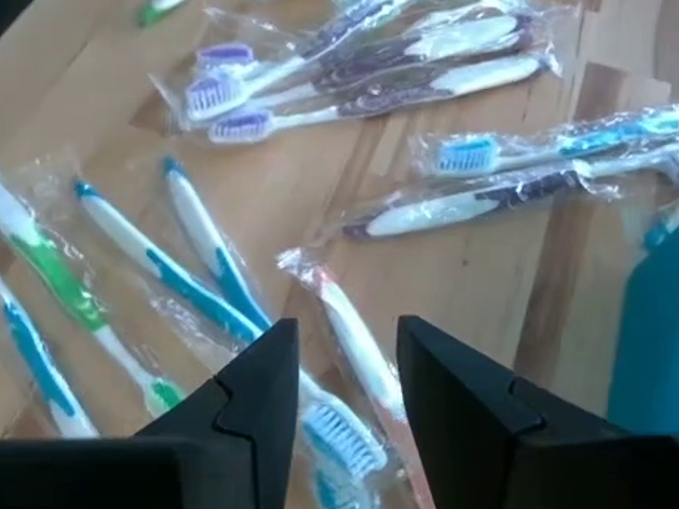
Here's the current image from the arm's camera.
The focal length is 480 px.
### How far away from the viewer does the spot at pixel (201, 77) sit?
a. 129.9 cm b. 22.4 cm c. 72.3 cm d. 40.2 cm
b

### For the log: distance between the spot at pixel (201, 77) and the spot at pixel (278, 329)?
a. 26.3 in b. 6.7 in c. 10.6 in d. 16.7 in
b

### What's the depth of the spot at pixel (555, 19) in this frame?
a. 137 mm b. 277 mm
b

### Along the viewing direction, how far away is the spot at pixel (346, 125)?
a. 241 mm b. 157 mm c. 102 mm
a

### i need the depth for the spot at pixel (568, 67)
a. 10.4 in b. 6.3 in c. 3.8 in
a

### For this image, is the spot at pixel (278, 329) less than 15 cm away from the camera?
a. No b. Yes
b

